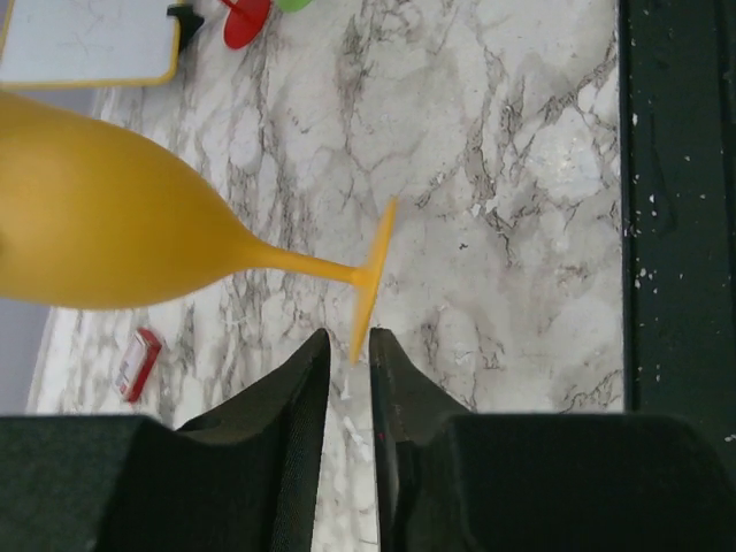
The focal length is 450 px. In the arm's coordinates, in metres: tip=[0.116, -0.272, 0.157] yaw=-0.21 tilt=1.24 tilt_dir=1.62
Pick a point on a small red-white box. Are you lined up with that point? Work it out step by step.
Small red-white box: pixel (139, 359)
Where the gripper would land if it went straight down: (505, 369)
Error right in the picture ≈ -0.369 m
Error up in the picture ≈ 0.029 m
Picture right, in the arm's axes = (cos(yaw), sin(yaw)) = (cos(-0.21), sin(-0.21)) = (0.978, -0.208)
Picture up, in the arm's axes = (-sin(yaw), cos(yaw)) = (0.208, 0.978)
Move = error right × picture right + error up × picture up = -0.369 × (0.978, -0.208) + 0.029 × (0.208, 0.978) = (-0.355, 0.105) m
Goal = tip + move = (0.116, -0.272) + (-0.355, 0.105) = (-0.239, -0.167) m
Length of the move = √((-0.355)² + 0.105²) = 0.370 m
Lined up (within 0.02 m)? 0.370 ≥ 0.02, so no
